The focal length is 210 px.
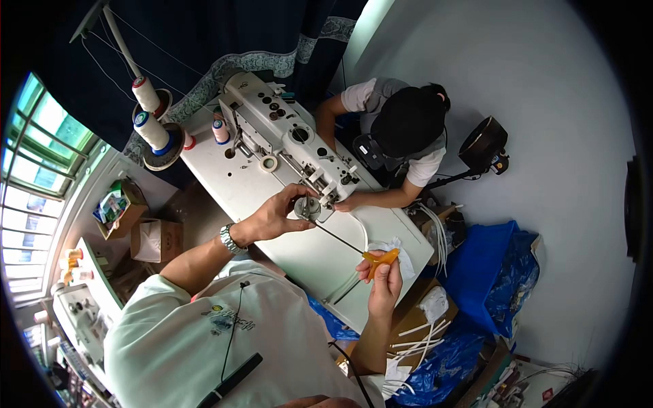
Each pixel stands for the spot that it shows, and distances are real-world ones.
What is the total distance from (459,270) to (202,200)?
1973mm

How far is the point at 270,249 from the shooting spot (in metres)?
0.715

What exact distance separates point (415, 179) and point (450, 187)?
840 mm

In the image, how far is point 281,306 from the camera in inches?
15.63

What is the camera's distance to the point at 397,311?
1.180 metres

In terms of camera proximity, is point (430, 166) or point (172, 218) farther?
point (172, 218)

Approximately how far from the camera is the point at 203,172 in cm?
70.0

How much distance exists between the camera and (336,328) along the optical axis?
1115mm

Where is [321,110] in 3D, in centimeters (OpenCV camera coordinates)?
(-0.3, -41.6, 80.9)

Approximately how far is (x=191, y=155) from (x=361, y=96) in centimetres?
68.8

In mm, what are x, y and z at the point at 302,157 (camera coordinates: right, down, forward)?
(-57, -152, 597)

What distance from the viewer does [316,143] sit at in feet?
1.902

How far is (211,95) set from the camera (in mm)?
735

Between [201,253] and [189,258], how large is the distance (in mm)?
28

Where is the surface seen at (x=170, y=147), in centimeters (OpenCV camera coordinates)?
(-33.7, -13.8, 36.0)

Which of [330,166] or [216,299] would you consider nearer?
[216,299]

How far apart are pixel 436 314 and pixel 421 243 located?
0.485 meters

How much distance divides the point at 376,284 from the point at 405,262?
557mm

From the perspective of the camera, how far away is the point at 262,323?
292 millimetres

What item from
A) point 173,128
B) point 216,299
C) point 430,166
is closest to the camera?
point 216,299

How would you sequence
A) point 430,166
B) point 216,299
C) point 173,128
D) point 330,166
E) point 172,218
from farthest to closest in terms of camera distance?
point 172,218, point 430,166, point 330,166, point 173,128, point 216,299

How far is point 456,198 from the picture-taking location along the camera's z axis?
135.9 cm
